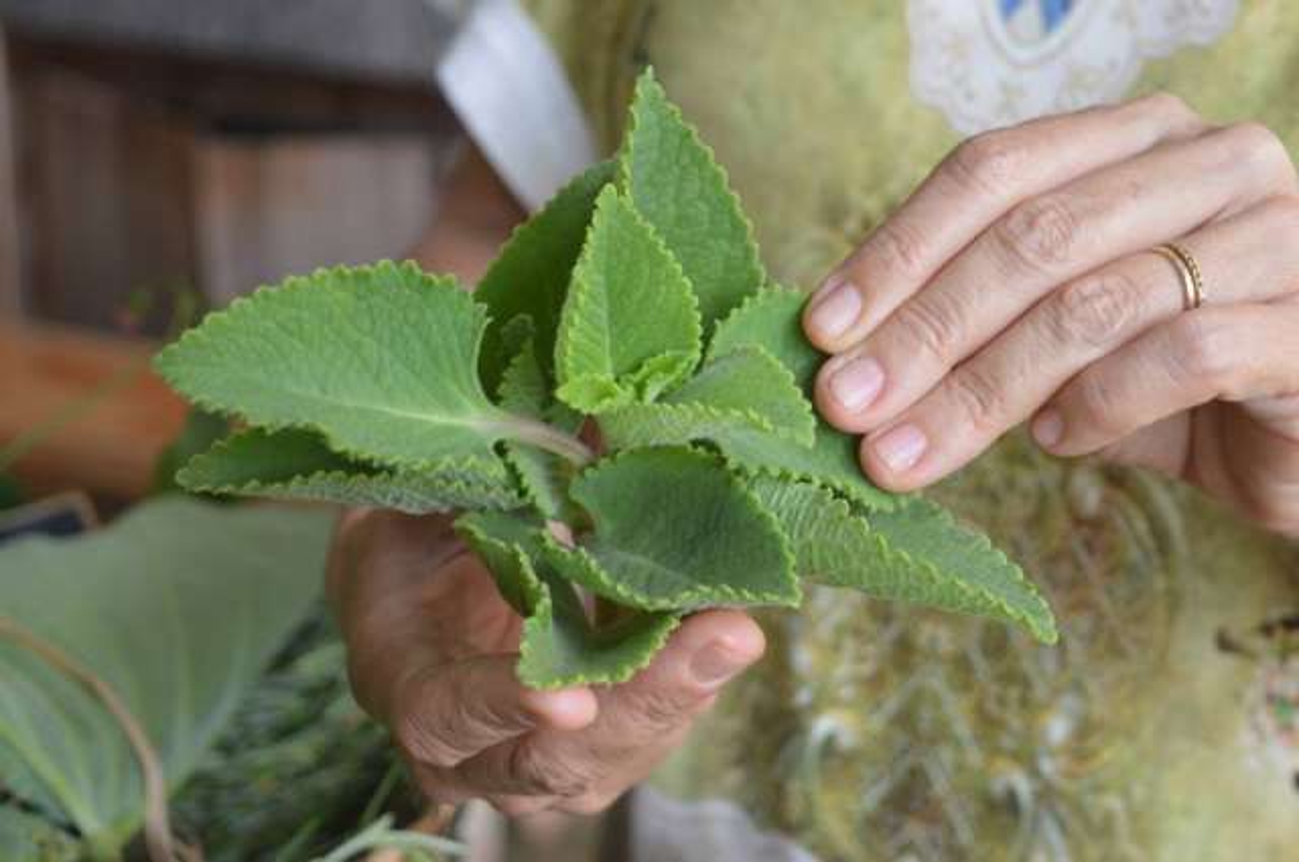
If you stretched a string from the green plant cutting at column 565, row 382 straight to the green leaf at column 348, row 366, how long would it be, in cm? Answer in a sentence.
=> The straight-line distance between the green plant cutting at column 565, row 382 and the green leaf at column 348, row 366 is 4 centimeters.
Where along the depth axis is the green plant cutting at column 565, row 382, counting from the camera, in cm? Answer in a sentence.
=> The distance from the camera to the green plant cutting at column 565, row 382 is 49 centimeters.
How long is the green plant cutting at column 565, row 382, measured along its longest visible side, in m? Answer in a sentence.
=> In real life, the green plant cutting at column 565, row 382 is about 0.17 meters long.
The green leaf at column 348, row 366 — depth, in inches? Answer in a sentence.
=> Looking through the camera, the green leaf at column 348, row 366 is about 19 inches away.
